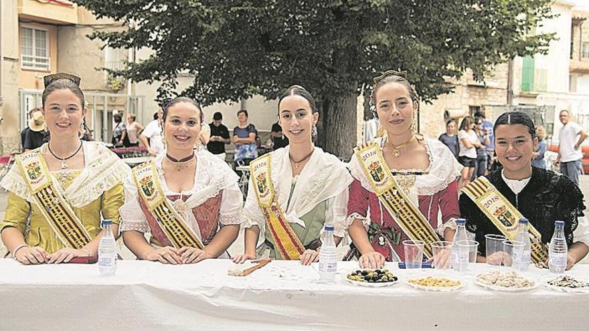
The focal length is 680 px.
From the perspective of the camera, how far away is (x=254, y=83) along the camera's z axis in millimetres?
11453

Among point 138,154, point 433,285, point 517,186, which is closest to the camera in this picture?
point 433,285

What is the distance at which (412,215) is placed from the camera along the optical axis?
3201mm

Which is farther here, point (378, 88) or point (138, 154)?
point (138, 154)

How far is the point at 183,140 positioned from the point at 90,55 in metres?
20.8

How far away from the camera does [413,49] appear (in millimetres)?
10086

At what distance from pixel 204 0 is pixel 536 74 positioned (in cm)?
1959

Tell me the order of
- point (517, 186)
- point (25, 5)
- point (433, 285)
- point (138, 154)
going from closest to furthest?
point (433, 285) < point (517, 186) < point (138, 154) < point (25, 5)

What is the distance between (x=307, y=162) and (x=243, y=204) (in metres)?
0.39

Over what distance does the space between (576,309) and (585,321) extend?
0.06 metres

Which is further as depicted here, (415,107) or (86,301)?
(415,107)

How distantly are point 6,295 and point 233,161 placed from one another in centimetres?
1008

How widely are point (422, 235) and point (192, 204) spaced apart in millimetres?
1100

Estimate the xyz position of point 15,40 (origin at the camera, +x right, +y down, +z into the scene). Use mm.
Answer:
(-7769, -3488, 18844)

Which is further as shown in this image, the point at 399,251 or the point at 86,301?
the point at 399,251

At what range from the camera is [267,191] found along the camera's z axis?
3.33 metres

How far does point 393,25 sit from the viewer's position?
10.5 meters

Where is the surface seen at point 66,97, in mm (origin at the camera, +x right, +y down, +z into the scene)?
(-1076, -319, 3191)

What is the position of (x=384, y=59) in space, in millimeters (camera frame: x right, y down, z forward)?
(1445, -1708, 10852)

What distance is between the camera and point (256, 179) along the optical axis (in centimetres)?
339

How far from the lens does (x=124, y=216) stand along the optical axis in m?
3.25

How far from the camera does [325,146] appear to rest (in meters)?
11.6

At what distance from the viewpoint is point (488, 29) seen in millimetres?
11383
